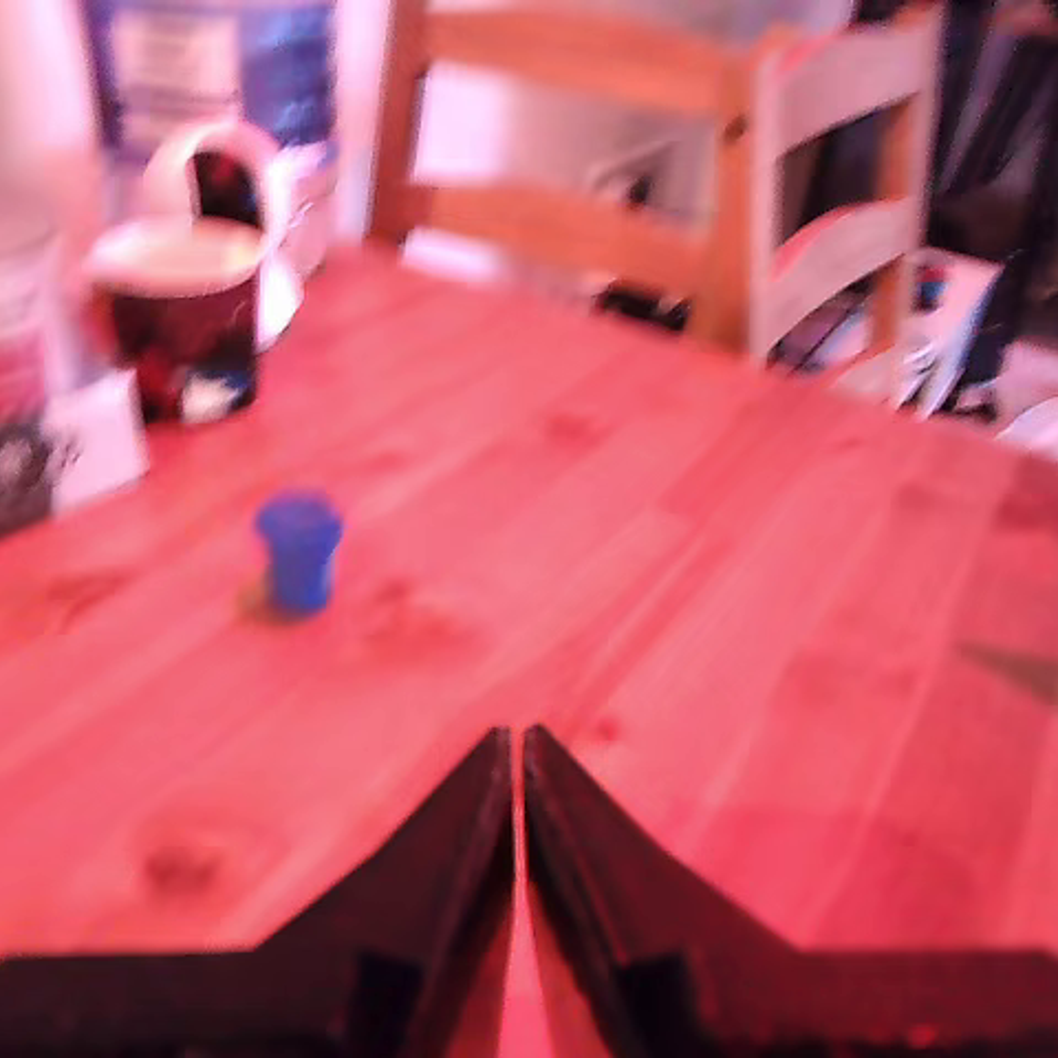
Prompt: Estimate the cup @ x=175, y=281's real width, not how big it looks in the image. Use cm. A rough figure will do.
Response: Looks like 7 cm.

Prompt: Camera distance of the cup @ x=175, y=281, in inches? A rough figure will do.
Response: It's roughly 18 in from the lens.

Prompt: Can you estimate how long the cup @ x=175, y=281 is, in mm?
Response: My estimate is 109 mm.

